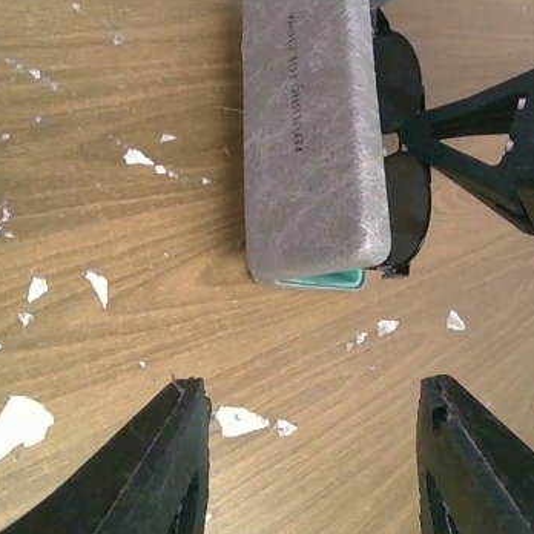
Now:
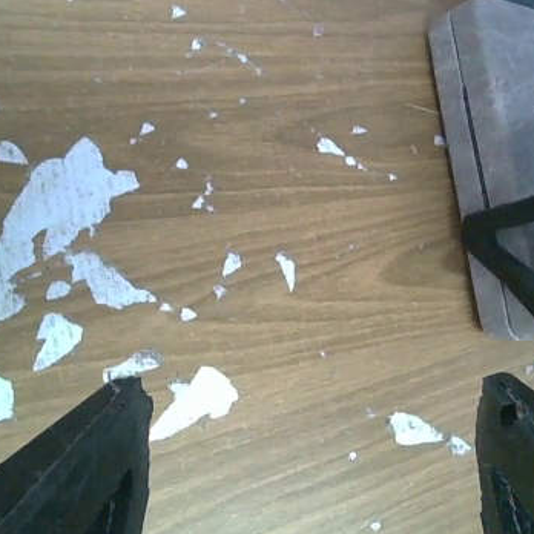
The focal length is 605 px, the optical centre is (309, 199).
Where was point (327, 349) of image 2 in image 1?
[147, 358]
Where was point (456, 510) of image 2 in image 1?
[285, 486]
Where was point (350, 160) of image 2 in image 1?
[160, 168]
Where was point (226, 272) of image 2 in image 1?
[31, 298]
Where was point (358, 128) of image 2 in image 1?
[167, 135]
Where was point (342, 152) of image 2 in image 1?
[152, 162]
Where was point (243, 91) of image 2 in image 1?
[38, 108]
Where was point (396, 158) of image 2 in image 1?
[209, 162]
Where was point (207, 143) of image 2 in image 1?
[1, 167]
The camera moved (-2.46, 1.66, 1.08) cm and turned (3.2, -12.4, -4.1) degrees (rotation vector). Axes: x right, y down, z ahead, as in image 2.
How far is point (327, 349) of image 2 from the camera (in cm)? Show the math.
In image 1: (147, 358)
Lens distortion: small
Without the rotation = (147, 358) rotated by (-3.2, 12.4, 4.1) degrees = (268, 381)
Disparity in x = 268 − 327 = -59 px
Pixels from centre = 268 − 309 = -41 px
Depth = (focal length × move right − pixels from centre × move ahead) / disparity = (605 × (-2.46) − (-41) × 1.08) / (-59) = (-1488.3 − (-44.28)) / (-59) = -1444.02 / (-59) = 24.5 cm
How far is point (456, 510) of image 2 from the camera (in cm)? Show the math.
In image 1: (285, 486)
Lens distortion: small
Without the rotation = (285, 486) rotated by (-3.2, 12.4, 4.1) degrees = (395, 534)
Disparity in x = 395 − 456 = -61 px
Pixels from centre = 395 − 309 = 86 px
Depth = (focal length × move right − pixels from centre × move ahead) / disparity = (605 × (-2.46) − 86 × 1.08) / (-61) = (-1488.3 − 92.88) / (-61) = -1581.18 / (-61) = 25.9 cm
